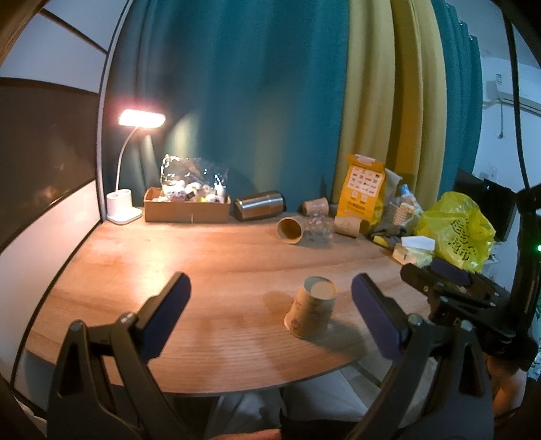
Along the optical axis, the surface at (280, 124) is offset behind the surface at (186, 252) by 21 cm.
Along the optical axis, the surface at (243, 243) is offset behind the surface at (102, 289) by 25 cm.
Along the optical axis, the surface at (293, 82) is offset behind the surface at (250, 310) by 26 cm.
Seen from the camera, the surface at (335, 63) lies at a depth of 58 cm.
